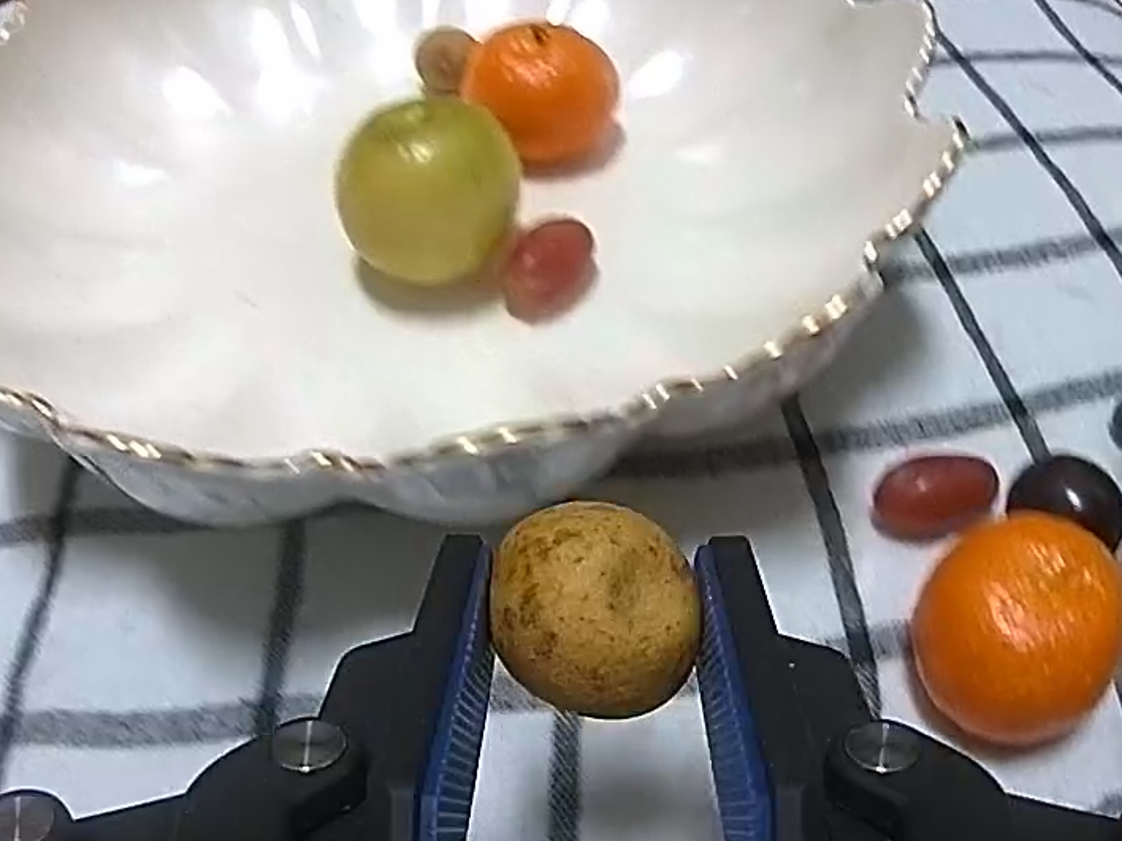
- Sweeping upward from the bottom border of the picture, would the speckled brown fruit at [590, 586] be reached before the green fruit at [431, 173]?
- Yes
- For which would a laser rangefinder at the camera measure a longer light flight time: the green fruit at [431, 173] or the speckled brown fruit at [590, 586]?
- The green fruit
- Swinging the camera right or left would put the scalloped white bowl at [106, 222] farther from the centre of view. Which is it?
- Right
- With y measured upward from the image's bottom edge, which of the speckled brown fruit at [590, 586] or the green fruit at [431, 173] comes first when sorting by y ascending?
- The speckled brown fruit
